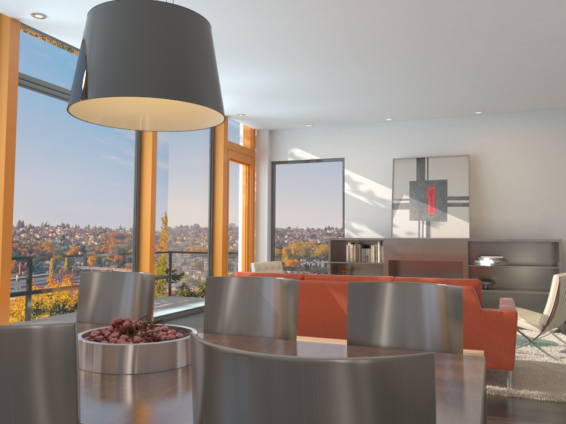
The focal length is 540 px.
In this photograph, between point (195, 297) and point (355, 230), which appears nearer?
point (195, 297)

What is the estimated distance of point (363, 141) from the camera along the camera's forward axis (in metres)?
9.33

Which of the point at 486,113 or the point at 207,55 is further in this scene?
the point at 486,113

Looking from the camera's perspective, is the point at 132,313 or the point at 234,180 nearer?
the point at 132,313

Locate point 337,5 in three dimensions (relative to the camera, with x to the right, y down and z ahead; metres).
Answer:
(0.47, -1.77, 4.56)

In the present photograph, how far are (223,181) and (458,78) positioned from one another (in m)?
3.91

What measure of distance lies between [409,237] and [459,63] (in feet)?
10.7

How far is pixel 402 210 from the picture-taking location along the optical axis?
8732mm

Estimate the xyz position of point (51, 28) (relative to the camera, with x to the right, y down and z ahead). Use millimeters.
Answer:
(-2219, -1761, 5084)

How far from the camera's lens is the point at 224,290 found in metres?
2.61

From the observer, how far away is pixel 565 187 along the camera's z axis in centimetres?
815

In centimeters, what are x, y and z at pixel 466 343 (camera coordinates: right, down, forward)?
(139, 100, 408)

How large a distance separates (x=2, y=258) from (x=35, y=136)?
1317 mm

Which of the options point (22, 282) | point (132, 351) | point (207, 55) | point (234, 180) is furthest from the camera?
point (234, 180)

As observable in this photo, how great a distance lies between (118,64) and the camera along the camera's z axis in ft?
5.64

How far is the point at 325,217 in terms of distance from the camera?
959cm

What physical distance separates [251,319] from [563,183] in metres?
7.17

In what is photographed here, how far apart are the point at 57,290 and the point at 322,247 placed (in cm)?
502

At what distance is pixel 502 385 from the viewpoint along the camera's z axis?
4185mm

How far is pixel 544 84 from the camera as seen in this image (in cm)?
688

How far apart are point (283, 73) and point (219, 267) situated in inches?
138

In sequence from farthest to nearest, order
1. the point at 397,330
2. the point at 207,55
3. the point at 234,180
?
the point at 234,180
the point at 397,330
the point at 207,55

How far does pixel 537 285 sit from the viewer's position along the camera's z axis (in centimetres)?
809
